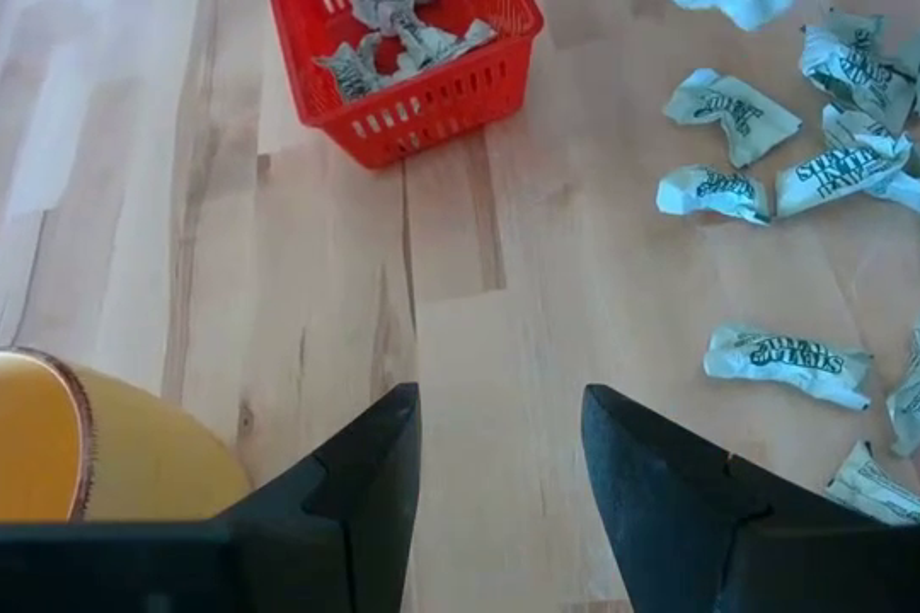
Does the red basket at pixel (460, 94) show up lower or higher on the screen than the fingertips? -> The red basket at pixel (460, 94) is higher in the camera image.
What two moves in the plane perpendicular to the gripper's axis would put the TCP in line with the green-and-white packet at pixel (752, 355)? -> It's 10 centimetres right and 3 centimetres down in the gripper's frame.
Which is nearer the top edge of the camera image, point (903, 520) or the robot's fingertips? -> The robot's fingertips are closer to the top edge than point (903, 520).
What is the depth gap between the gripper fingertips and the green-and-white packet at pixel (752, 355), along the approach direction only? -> Approximately 9 centimetres.
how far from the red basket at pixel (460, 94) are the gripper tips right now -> 19 centimetres.
